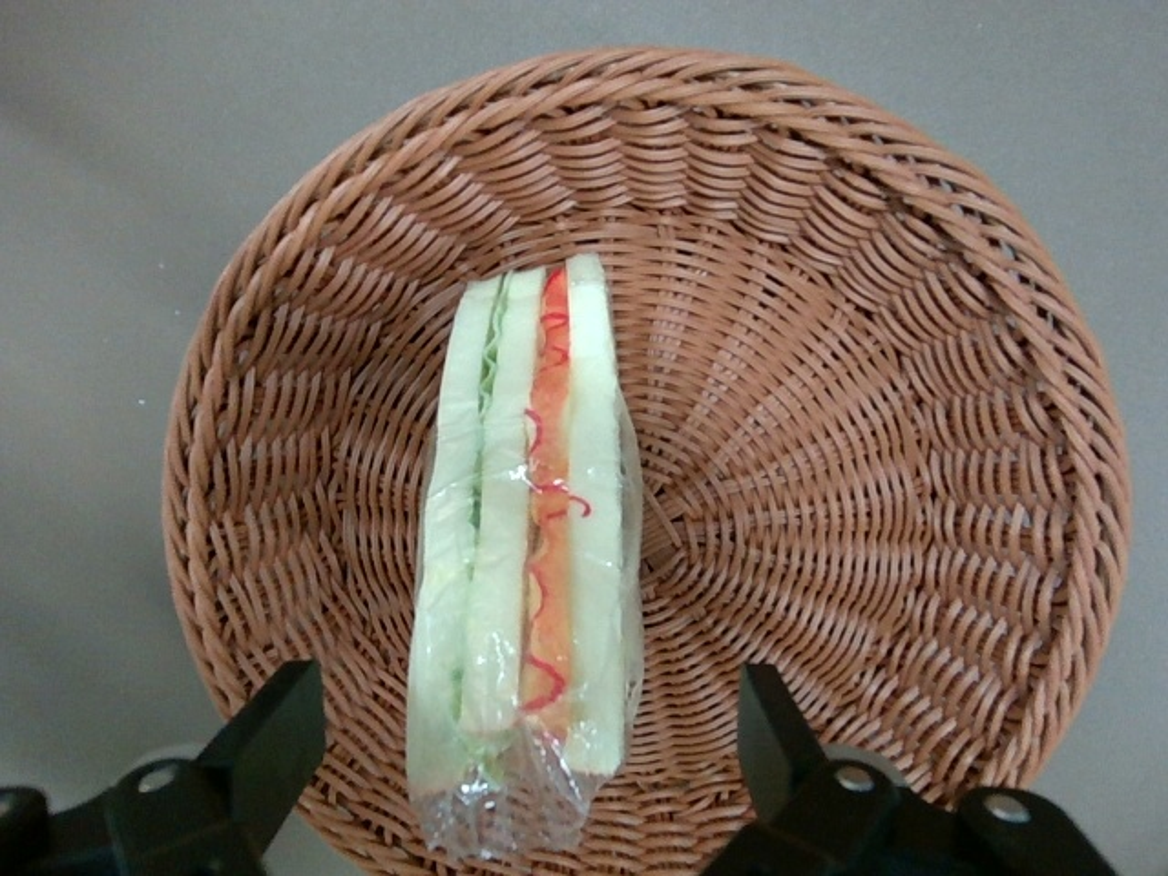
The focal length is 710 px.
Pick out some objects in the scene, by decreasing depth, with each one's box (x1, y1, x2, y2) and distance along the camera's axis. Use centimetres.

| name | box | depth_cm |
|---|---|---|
| brown wicker basket | [164, 49, 1130, 874] | 24.6 |
| wrapped sandwich | [407, 256, 642, 856] | 15.6 |

